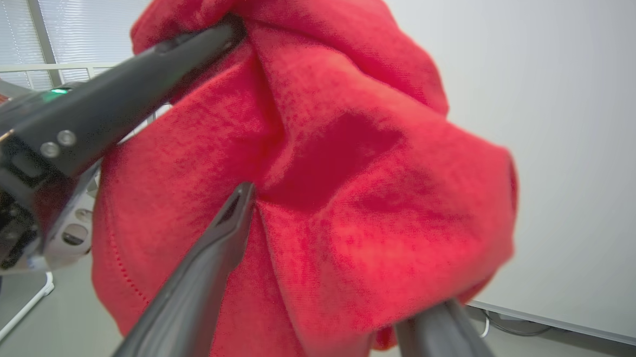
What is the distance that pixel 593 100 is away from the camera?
17.94 inches

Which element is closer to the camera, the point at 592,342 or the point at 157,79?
the point at 157,79

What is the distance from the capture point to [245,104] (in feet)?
0.342

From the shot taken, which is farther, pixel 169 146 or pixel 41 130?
pixel 169 146

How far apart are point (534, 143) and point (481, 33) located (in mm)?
239

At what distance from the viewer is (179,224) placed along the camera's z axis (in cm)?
10.6

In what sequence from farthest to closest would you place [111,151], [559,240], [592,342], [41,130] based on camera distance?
[592,342] → [559,240] → [111,151] → [41,130]

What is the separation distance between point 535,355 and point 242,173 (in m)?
0.858

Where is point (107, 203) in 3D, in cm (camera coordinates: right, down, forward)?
(-8.3, 1.0, 10.0)

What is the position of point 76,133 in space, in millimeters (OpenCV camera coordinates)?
(-77, -14, 79)

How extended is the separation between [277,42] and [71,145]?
0.255 feet

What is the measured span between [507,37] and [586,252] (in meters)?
0.462

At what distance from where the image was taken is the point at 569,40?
0.447 metres

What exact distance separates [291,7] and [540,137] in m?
0.611

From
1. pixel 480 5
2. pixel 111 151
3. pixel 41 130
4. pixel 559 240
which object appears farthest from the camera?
pixel 559 240

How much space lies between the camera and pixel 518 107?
1.700 feet

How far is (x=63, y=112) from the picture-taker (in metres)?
0.076

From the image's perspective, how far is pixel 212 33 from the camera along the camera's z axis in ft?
0.337

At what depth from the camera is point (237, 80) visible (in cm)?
10.2

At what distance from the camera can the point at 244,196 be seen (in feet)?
0.310

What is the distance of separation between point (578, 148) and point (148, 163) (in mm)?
677

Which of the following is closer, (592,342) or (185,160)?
(185,160)

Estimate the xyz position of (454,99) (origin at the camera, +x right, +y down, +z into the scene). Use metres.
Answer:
(0.290, -0.169, 0.570)
